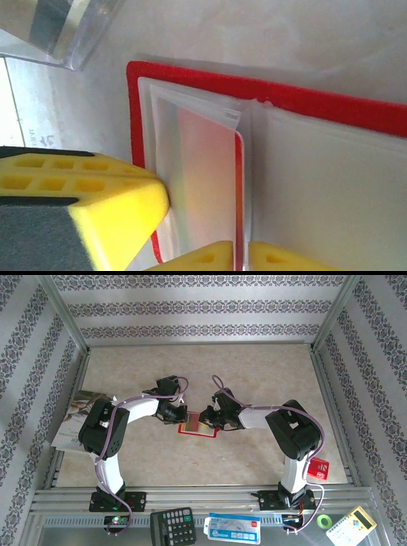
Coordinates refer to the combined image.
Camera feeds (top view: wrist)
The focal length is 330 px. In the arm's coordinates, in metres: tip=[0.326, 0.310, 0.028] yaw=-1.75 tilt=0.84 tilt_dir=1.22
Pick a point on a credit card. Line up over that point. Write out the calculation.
Credit card: at (202, 167)
Going straight down, the gripper lands at: (267, 241)
Offset right in the picture: about -0.033 m
Offset up in the picture: about 0.013 m
Picture right, in the arm's axes = (cos(yaw), sin(yaw)) = (cos(-1.75), sin(-1.75)) = (-0.178, -0.984)
Picture up, in the arm's axes = (-sin(yaw), cos(yaw)) = (0.984, -0.178)
Move = offset right * picture right + offset up * picture up = -0.033 * (-0.178, -0.984) + 0.013 * (0.984, -0.178) = (0.019, 0.030) m
Goal = tip + move = (0.326, 0.310) + (0.019, 0.030) = (0.345, 0.340) m
Distance to move = sqrt(0.019^2 + 0.030^2) = 0.036 m
Lined up before the move (within 0.02 m)? 0.036 >= 0.02, so no
